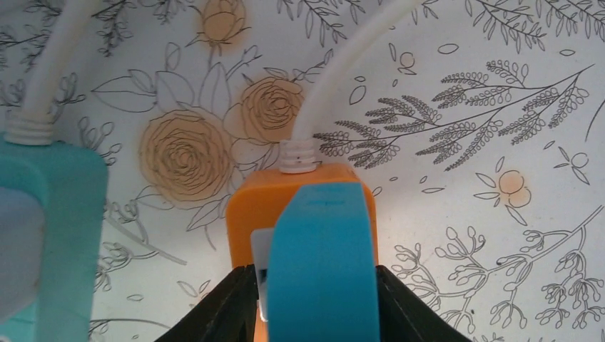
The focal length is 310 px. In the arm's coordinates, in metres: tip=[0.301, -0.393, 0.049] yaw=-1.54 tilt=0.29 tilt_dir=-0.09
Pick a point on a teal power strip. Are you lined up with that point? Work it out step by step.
Teal power strip: pixel (57, 171)
Spot straight below the gripper: (309, 281)
Offset right in the image ~ -0.084 m
Offset up in the image ~ 0.034 m
Image right, in the arm's axes = (cos(yaw), sin(yaw)) = (cos(-1.54), sin(-1.54)) = (0.031, -1.000)
Image up, in the arm's axes = (-sin(yaw), cos(yaw)) = (1.000, 0.031)
Move = offset right * image right + offset up * image up = -0.084 * (0.031, -1.000) + 0.034 * (1.000, 0.031) = (0.031, 0.085) m
Goal = tip + move = (0.301, -0.393) + (0.031, 0.085) = (0.332, -0.308) m
Distance to move = sqrt(0.031**2 + 0.085**2) = 0.090 m
Lined up (within 0.02 m)? 0.090 >= 0.02, so no
